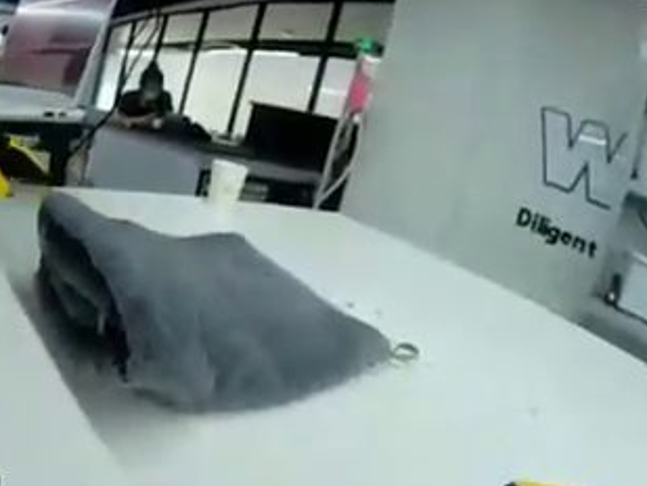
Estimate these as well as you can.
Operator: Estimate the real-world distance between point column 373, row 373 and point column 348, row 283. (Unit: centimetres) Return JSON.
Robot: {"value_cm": 24}
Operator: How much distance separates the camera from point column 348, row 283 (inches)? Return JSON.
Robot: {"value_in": 23}
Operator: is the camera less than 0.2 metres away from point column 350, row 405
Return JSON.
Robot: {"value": false}
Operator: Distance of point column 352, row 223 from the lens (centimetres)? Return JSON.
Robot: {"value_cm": 113}
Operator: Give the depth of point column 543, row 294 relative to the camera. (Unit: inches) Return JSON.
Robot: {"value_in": 94}
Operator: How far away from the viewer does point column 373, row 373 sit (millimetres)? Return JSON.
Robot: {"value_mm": 349}
